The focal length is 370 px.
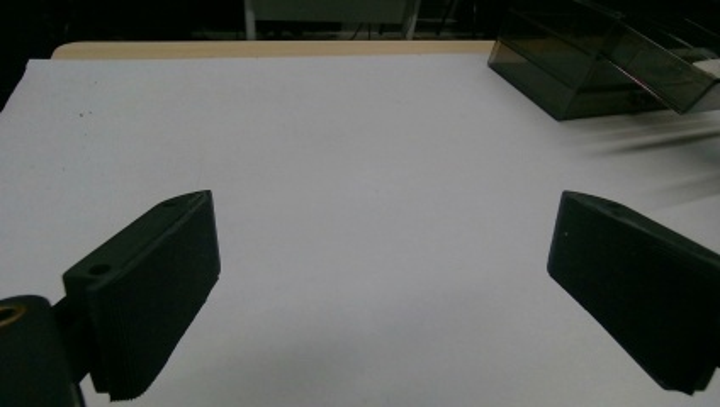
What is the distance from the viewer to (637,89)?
0.396m

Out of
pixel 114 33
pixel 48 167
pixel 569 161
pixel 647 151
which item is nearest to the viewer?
pixel 48 167

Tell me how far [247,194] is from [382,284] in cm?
11.1

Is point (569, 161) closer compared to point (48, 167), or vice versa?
point (48, 167)

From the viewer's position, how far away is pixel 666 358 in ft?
0.239

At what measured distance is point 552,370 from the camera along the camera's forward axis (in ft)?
0.622

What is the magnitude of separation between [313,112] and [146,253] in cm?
28.6

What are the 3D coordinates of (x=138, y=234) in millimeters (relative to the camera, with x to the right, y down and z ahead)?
(-43, 6, 71)

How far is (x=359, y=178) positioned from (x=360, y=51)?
10.60 inches

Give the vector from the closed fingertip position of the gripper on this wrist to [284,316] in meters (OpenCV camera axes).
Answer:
(-0.049, 0.056, 0.079)

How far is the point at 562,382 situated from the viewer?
0.610 feet

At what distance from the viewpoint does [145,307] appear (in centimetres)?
6.5

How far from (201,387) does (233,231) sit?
0.091 meters

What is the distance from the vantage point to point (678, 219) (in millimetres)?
298

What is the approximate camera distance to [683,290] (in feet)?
0.227

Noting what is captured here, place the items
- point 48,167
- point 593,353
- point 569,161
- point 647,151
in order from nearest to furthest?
point 593,353, point 48,167, point 569,161, point 647,151

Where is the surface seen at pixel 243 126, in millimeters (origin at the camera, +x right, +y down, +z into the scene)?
(-97, -65, 306)

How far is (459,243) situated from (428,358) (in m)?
0.085

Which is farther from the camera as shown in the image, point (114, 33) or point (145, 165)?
point (114, 33)

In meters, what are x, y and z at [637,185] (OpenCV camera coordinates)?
(0.247, -0.016, 0.326)

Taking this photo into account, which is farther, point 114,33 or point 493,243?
point 114,33

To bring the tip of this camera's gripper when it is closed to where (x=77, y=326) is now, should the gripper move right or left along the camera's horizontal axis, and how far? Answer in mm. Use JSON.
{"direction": "left", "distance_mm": 53}

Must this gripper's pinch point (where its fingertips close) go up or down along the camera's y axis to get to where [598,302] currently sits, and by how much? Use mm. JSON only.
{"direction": "down", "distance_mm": 22}

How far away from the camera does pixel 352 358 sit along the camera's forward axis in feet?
0.590

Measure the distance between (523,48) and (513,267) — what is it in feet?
0.953

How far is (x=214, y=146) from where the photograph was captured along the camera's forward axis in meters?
0.282

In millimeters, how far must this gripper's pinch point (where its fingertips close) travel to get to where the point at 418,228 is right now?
143
